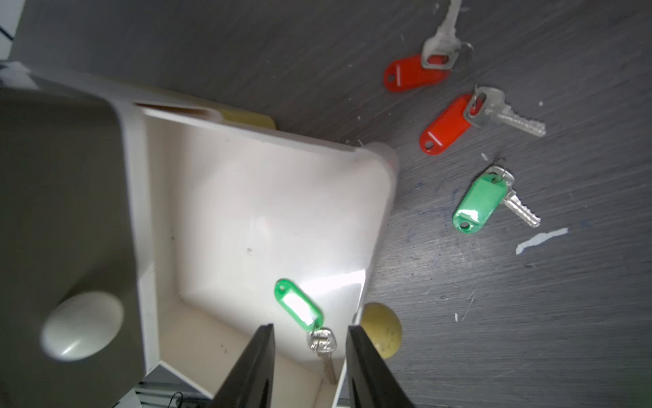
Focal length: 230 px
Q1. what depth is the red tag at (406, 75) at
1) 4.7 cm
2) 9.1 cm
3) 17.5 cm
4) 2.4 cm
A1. 3

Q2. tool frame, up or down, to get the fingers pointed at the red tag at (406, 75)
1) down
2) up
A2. 2

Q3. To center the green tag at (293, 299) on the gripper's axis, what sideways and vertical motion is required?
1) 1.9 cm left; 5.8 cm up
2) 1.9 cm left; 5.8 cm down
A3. 2

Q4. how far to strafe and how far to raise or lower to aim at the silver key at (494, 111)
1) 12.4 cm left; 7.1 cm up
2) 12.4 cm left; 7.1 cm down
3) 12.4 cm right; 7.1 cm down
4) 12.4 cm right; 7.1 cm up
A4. 4

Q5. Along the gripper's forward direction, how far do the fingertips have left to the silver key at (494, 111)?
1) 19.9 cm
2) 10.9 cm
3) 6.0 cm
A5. 2

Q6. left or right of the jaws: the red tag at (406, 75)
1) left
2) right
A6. 2

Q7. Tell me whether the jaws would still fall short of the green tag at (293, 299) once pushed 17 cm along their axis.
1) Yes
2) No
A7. 2

